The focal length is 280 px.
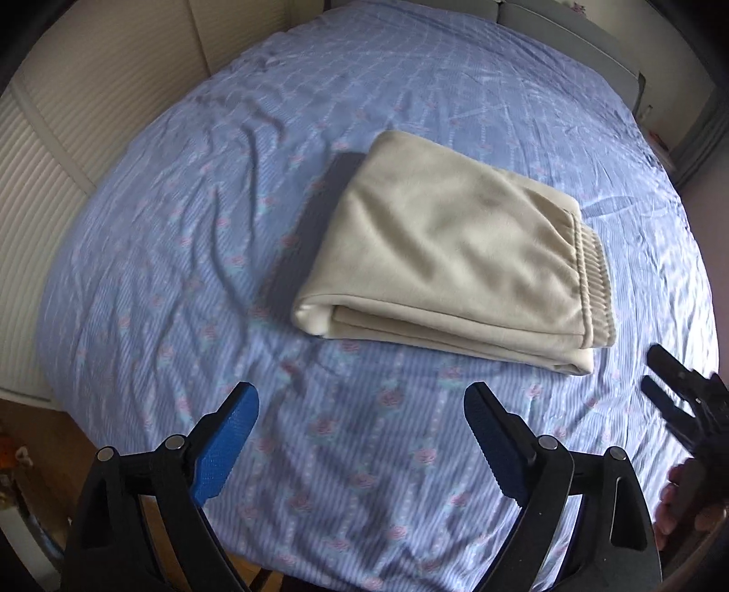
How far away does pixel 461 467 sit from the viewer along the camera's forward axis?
0.233 m

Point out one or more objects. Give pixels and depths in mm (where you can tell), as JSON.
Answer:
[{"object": "ribbed waistband", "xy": [595, 278], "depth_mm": 224}, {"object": "cream pants", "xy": [450, 254], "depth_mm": 245}, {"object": "grey headboard", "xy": [569, 32]}]

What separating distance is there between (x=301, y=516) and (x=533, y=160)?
0.590m

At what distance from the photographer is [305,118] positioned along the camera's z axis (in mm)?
378

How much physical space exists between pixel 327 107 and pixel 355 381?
1.432 feet

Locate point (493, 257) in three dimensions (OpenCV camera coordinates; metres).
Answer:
(0.126, -0.050, 0.244)

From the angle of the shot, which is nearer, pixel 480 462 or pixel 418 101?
pixel 480 462

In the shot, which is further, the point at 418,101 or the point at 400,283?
the point at 418,101

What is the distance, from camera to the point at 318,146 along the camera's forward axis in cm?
35.3

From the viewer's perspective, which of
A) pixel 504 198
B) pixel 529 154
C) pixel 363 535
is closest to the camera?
pixel 363 535

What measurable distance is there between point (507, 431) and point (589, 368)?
10.05 inches

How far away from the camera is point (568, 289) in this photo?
225 mm

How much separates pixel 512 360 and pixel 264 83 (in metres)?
0.693

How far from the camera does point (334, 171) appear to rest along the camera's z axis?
0.335 m

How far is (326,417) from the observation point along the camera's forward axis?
0.822ft

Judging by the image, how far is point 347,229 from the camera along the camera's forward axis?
0.254 meters

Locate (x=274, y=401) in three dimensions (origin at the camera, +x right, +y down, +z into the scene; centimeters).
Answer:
(-8.4, 9.0, 25.4)

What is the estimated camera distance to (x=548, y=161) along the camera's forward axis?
0.360 m
